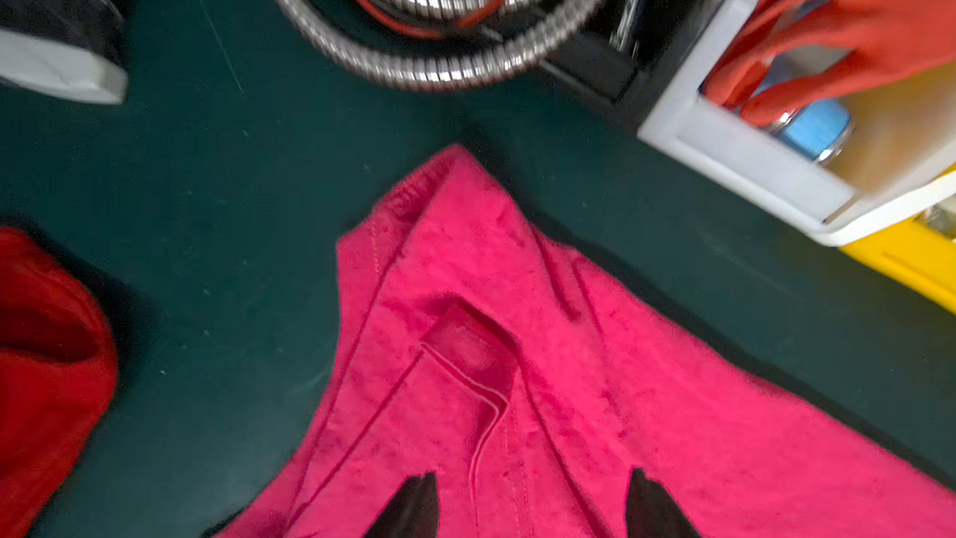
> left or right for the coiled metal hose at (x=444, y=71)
The answer is left.
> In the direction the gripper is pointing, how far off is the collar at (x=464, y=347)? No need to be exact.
11 cm in the pointing direction.
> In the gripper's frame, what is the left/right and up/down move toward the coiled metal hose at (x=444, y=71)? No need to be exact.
It's 4 cm to the left and 7 cm up in the gripper's frame.
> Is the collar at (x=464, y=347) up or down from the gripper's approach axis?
In the tool frame, pointing straight at the collar at (x=464, y=347) requires the gripper to move down.
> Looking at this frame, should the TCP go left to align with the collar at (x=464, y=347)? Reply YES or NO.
YES
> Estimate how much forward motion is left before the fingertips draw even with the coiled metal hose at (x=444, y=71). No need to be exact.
13 cm along the approach axis.
